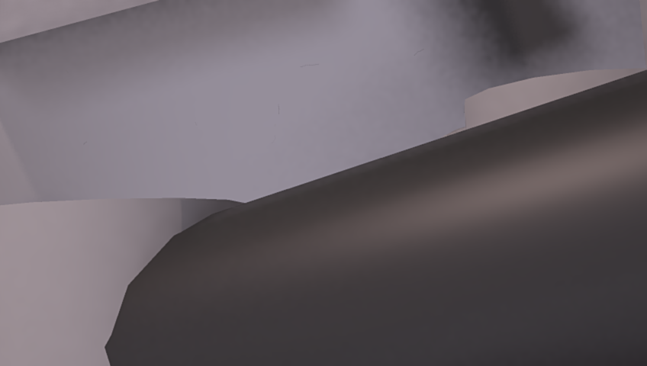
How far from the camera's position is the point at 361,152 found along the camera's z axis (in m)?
0.54

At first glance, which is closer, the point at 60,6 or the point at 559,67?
the point at 60,6

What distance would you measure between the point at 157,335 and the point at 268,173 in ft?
1.04

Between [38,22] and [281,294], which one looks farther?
[38,22]

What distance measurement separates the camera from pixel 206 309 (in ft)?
0.70

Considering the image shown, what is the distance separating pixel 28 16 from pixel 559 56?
39.1 cm

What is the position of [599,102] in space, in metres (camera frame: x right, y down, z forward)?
(0.071, -0.021, 0.184)

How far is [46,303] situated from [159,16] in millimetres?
354

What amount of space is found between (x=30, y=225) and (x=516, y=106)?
0.697 feet

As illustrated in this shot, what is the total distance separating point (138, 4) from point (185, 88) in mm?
72

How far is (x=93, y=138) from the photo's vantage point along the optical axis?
530 millimetres

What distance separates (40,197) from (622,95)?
44.5 cm

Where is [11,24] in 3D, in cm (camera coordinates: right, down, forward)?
(-22.0, -11.2, 50.8)

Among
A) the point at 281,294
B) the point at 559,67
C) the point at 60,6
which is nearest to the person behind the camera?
the point at 281,294

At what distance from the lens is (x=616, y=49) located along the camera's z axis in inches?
21.82

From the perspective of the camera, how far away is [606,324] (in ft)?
0.56

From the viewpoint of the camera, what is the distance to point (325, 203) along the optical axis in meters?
0.21

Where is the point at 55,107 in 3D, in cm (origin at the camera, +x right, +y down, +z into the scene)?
(-19.8, -5.5, 53.1)

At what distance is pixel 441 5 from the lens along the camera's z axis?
55.1 cm

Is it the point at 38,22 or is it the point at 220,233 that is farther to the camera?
the point at 38,22

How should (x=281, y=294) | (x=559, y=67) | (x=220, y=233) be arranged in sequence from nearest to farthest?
(x=281, y=294)
(x=220, y=233)
(x=559, y=67)

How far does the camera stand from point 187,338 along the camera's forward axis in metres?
0.21

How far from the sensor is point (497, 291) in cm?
17.7
